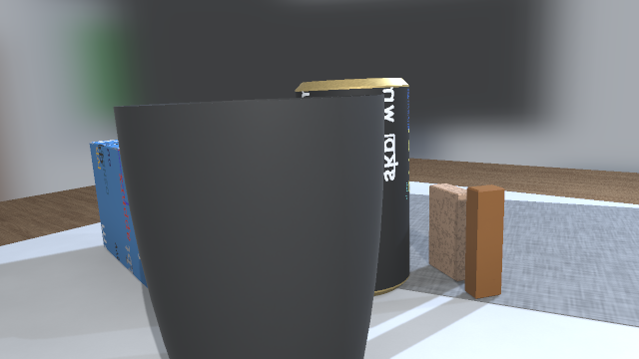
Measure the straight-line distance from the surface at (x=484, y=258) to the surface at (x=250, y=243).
6.5 in
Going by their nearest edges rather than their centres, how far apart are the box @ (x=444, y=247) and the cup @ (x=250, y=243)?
3.7 in
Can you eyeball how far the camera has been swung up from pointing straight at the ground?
79 degrees
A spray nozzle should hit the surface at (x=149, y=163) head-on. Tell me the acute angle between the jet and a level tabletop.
1 degree
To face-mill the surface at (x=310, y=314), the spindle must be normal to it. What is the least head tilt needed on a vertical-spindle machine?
84 degrees
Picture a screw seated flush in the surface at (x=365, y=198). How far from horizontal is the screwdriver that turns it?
3 degrees
